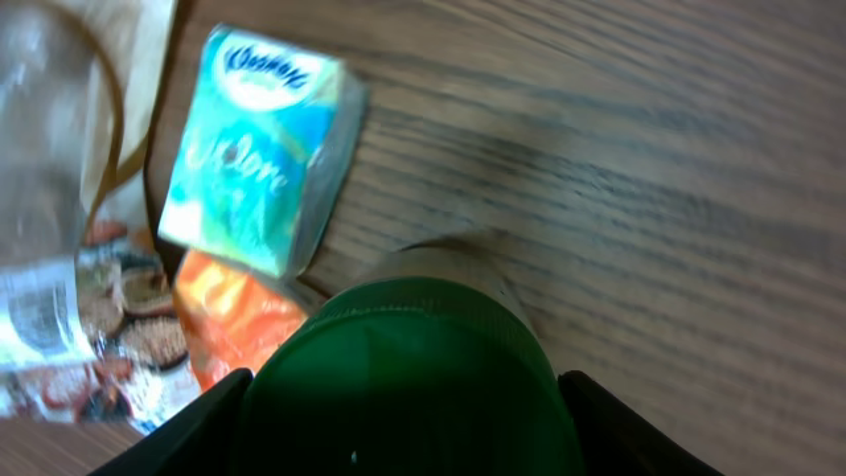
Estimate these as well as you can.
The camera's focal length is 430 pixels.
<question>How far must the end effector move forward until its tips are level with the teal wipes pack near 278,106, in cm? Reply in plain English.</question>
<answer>Along where the gripper points, the separation between its tips and the teal wipes pack near 278,106 is 6.7 cm.</answer>
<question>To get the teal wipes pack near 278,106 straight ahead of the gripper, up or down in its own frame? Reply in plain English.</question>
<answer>To aim directly at the teal wipes pack near 278,106, the end effector must shift, in its own frame, up.</answer>
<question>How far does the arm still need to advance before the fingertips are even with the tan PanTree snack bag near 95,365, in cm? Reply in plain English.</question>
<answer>The forward distance from the fingertips along the gripper's axis to the tan PanTree snack bag near 95,365 is 3.8 cm.</answer>
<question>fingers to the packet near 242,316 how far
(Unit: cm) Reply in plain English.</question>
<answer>The packet near 242,316 sits 7.9 cm from the gripper's fingertips.</answer>
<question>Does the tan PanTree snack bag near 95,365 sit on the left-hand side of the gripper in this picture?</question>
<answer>yep</answer>
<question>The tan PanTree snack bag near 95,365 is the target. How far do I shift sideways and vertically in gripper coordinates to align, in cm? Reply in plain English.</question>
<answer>To center the tan PanTree snack bag near 95,365 on the tool axis, the gripper moves 10.7 cm to the left and 2.6 cm down.</answer>
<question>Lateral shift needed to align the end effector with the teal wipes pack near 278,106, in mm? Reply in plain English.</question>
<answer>The side offset from the fingertips to the teal wipes pack near 278,106 works out to 45 mm to the left.</answer>
